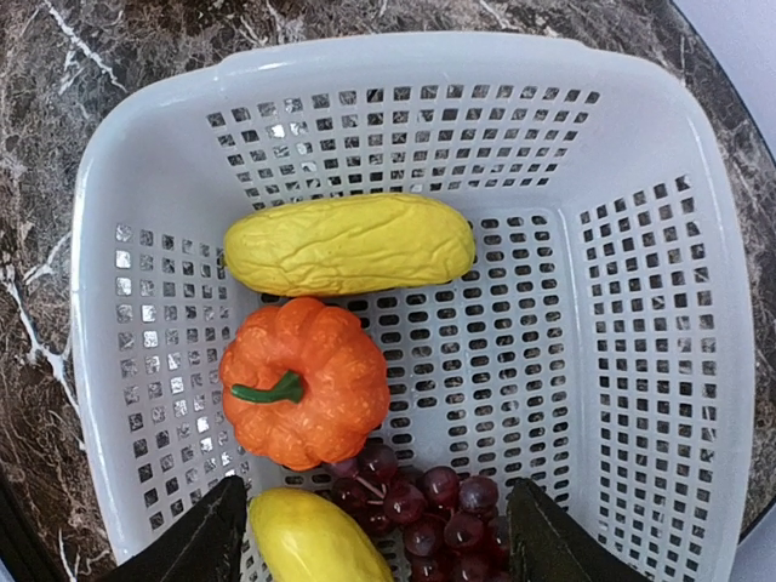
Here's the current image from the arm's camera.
Q1. The white basket is how far from the camera?
A1. around 222 mm

Q2. need width of the orange pumpkin
A2. around 73 mm

Q3. I'm wondering how far the white basket @ <575, 366> is from the orange pumpkin @ <303, 370>.
A3. around 157 mm

